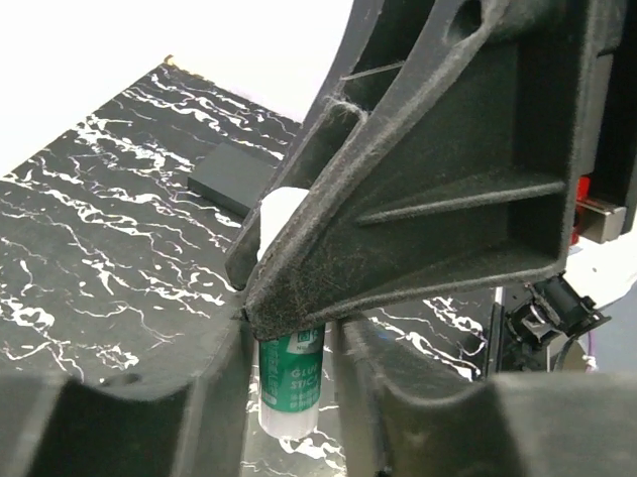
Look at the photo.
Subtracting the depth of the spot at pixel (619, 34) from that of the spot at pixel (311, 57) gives 27 inches.
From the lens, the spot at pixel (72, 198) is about 23 inches away.
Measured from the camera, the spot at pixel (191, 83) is 32 inches away.
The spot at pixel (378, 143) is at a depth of 4 inches.
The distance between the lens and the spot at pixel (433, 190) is 4 inches.
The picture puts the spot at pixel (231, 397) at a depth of 4 inches.
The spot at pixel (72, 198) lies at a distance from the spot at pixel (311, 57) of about 18 inches.
